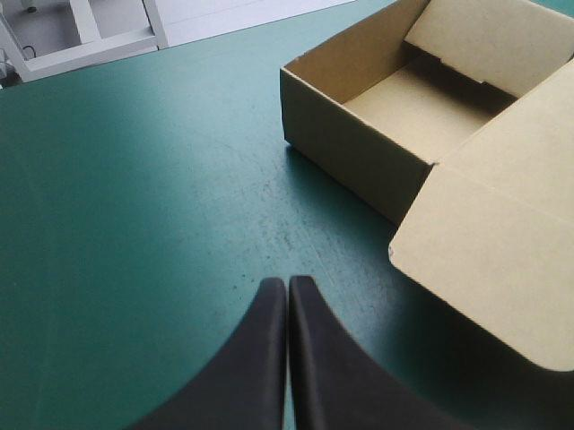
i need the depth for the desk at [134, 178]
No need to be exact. 47 centimetres
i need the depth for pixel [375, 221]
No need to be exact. 43 centimetres
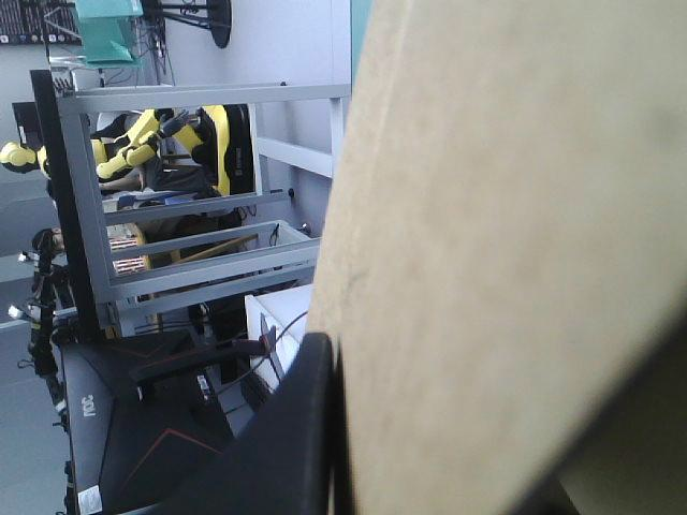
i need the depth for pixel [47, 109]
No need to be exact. 138 centimetres
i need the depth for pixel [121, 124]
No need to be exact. 337 centimetres
